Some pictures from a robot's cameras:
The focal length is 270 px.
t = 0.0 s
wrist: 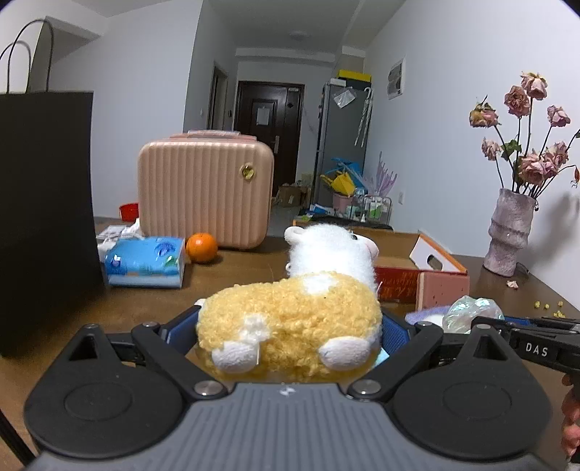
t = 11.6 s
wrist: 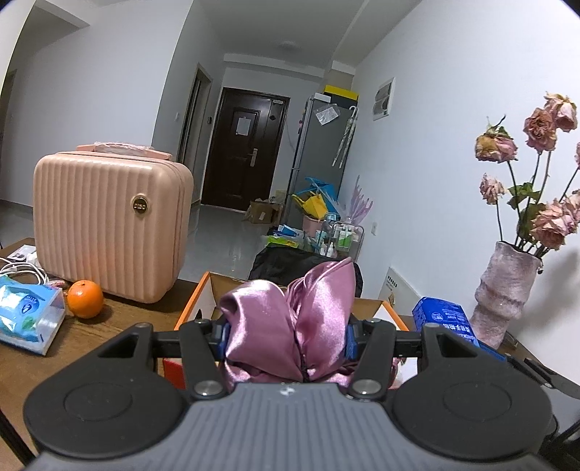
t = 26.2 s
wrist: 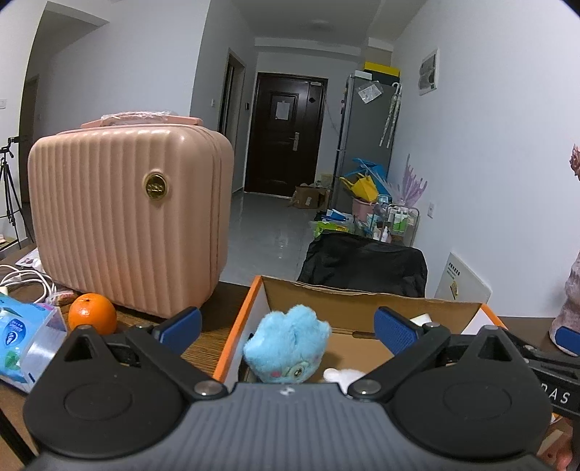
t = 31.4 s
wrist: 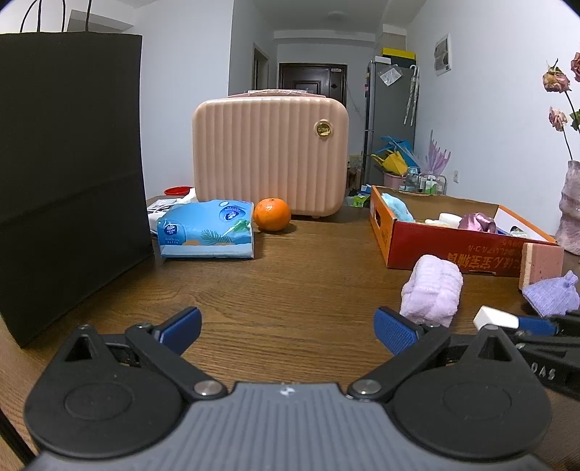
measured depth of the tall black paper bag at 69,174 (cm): 21
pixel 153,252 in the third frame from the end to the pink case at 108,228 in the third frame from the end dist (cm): 8
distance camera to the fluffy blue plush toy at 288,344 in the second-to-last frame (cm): 22
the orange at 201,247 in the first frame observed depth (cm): 50
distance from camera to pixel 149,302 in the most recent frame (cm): 27
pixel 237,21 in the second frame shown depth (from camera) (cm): 250
